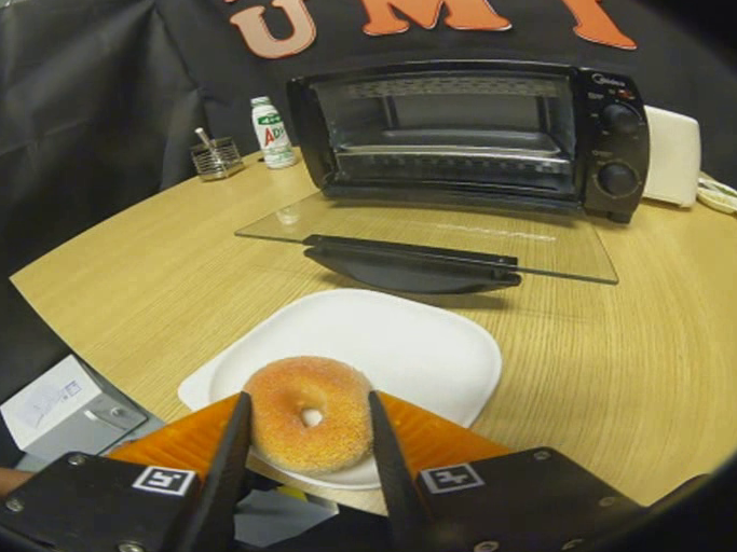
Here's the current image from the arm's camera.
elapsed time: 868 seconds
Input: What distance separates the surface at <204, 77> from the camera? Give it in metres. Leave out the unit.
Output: 0.983
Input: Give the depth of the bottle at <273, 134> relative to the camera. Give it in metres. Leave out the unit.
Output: 0.720
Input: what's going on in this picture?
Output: a gripper with orange and black fingers is around a donut over a white plate, with an open black toaster oven behind it on a wooden table.
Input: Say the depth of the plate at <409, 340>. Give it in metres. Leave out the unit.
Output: 0.212
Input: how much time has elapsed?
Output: 868 seconds
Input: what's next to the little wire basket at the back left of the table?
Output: a white bottle with green and red on its label
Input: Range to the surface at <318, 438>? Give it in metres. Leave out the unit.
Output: 0.118
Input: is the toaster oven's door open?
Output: yes, it's open
